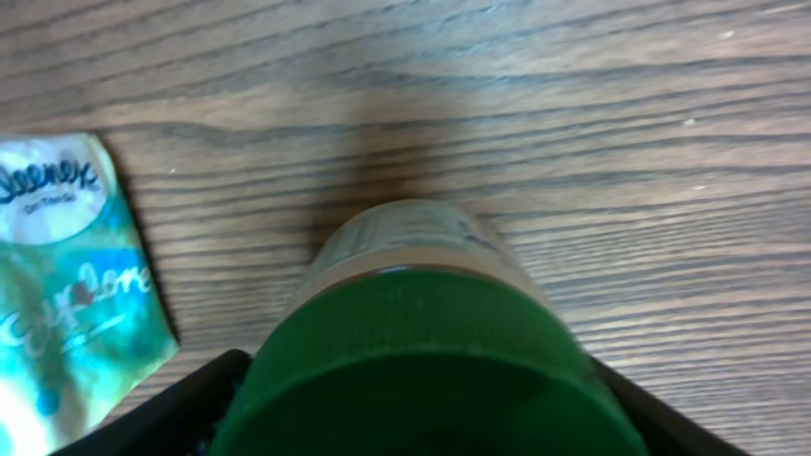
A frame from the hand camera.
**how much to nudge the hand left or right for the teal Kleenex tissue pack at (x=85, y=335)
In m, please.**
Best guess: 0.083 m left.

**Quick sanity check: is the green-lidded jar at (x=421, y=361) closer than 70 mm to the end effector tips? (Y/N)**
Y.

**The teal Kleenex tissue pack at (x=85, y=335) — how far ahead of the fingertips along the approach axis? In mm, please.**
Still 12 mm.

